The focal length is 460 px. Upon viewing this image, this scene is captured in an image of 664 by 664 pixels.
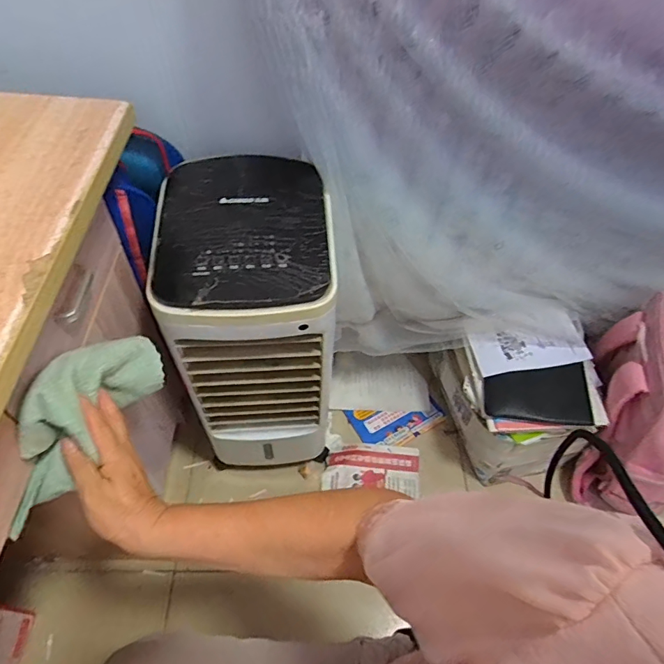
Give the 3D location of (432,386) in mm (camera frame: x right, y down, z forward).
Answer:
(251, 136, 1152)

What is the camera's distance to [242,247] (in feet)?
1.934

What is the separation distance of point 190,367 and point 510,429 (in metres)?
0.574

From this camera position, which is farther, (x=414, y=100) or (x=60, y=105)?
(x=414, y=100)

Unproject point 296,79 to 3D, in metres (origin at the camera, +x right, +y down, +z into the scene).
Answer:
(-0.045, -0.316, 0.575)

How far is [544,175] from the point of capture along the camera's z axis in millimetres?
712

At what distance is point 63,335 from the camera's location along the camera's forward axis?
47.1 cm

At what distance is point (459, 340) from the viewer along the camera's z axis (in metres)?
1.006

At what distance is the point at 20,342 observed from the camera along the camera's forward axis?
337 mm

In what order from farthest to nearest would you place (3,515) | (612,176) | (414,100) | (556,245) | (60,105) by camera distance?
(556,245)
(612,176)
(414,100)
(60,105)
(3,515)

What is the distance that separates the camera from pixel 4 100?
50.3 cm

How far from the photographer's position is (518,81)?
58.2cm

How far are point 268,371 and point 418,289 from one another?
0.332 meters

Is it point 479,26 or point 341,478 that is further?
point 341,478

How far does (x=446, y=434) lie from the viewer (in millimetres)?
1083

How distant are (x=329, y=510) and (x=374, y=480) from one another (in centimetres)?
62.1

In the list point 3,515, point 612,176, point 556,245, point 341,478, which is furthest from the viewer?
point 341,478

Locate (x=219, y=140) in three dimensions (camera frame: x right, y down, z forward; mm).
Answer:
(-182, -309, 741)

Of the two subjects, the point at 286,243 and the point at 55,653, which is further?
the point at 55,653

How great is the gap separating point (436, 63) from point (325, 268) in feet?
0.948

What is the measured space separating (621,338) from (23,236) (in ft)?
3.119

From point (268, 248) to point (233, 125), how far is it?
0.251 meters

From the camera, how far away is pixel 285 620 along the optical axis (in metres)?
0.910
